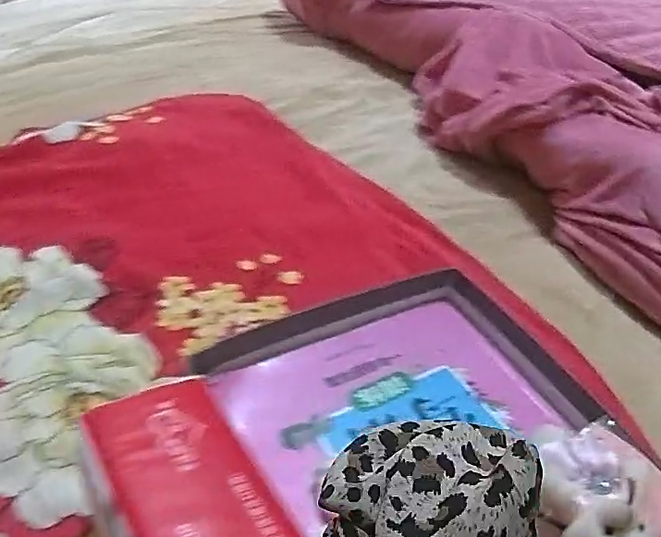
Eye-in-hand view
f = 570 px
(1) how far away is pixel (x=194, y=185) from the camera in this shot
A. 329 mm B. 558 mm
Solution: B
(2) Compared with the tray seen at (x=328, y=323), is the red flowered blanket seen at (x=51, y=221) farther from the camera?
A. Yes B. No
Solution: A
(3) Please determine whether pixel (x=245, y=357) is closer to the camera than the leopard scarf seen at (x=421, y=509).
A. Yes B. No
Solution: B
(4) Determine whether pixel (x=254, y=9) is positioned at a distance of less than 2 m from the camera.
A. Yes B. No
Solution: A
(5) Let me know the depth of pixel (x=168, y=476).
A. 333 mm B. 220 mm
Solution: B
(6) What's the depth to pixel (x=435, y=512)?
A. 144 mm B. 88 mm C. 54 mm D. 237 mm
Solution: B
